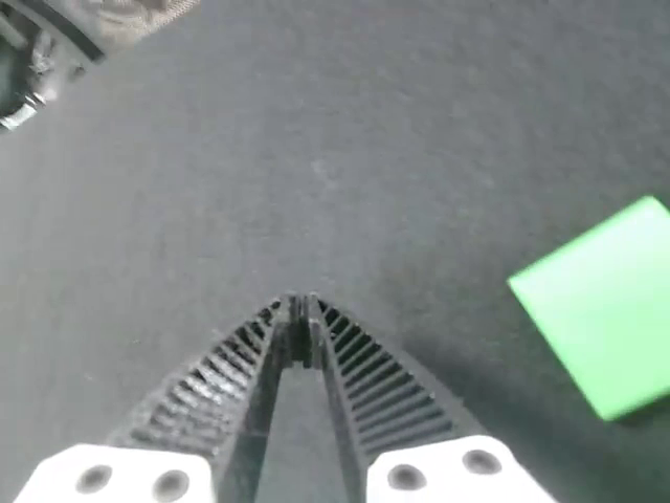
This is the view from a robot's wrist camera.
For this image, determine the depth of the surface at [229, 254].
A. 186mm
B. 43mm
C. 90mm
A
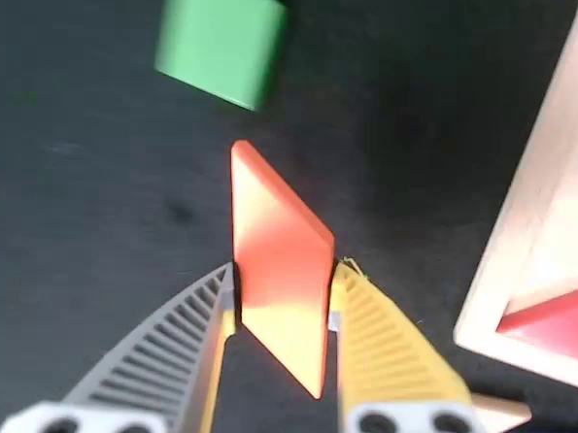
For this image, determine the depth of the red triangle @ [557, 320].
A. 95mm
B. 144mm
B
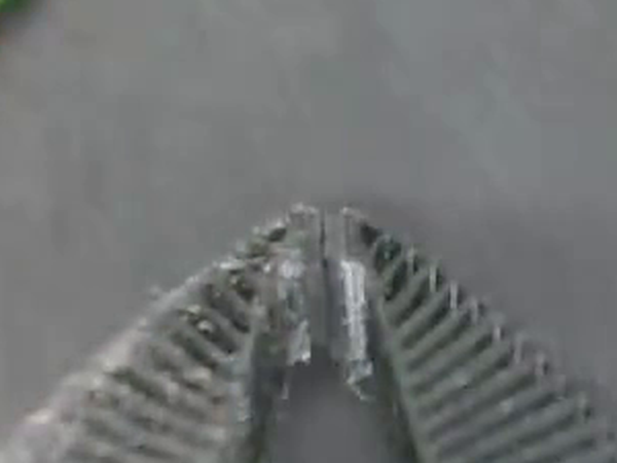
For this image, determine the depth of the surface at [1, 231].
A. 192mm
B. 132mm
B
